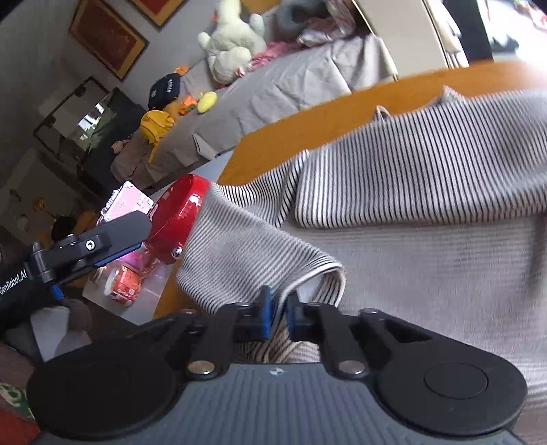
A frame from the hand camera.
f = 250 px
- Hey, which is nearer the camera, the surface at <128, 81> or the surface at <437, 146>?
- the surface at <437, 146>
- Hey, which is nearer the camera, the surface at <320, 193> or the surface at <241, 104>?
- the surface at <320, 193>
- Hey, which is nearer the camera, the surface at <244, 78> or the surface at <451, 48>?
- the surface at <451, 48>
